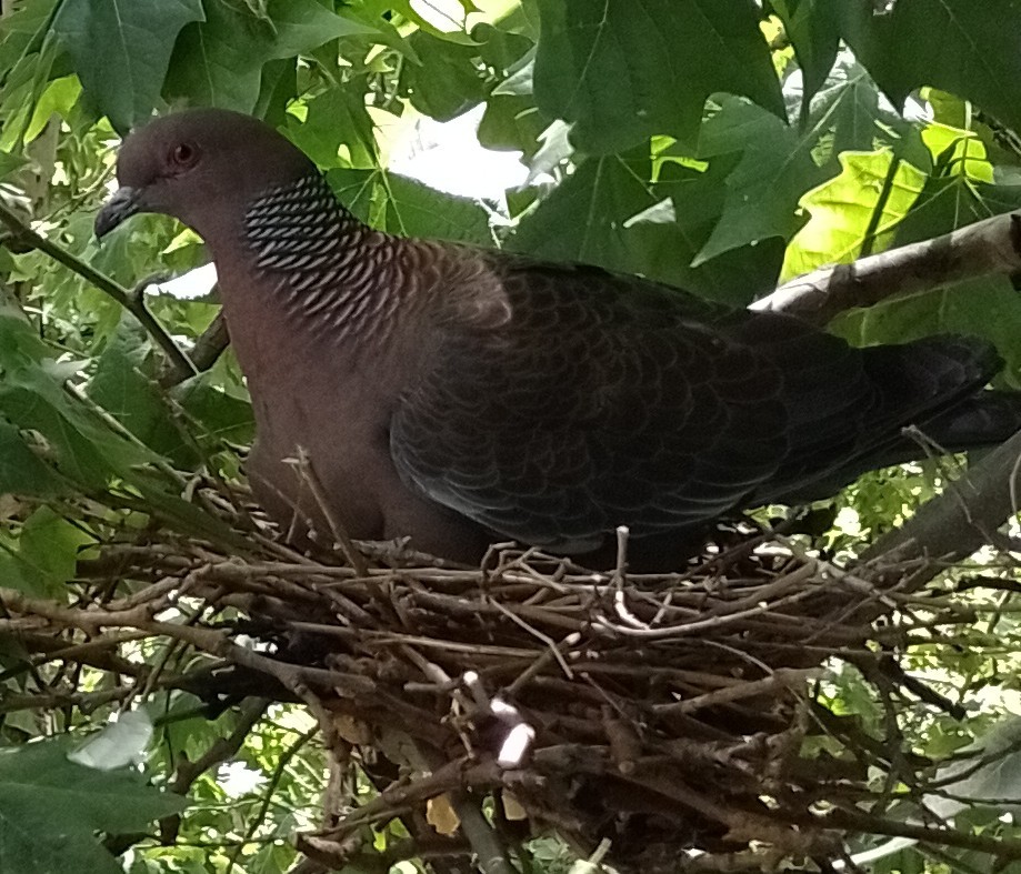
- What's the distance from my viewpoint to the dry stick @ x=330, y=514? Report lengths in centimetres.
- It's 50.5 centimetres away.
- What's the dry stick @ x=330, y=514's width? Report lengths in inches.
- Just about 0.1 inches.
